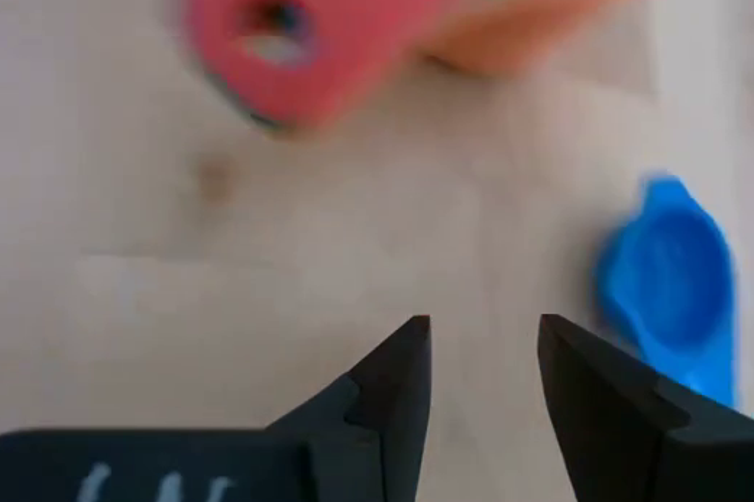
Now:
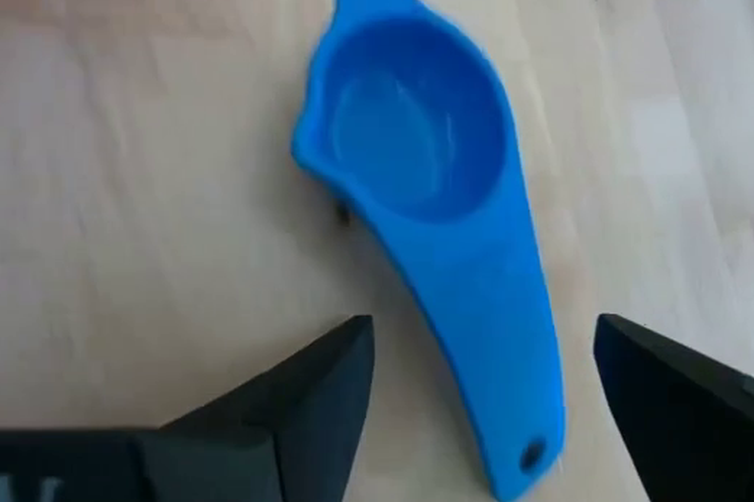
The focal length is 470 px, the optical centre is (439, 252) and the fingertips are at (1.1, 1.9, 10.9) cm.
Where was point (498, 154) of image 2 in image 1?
[722, 304]
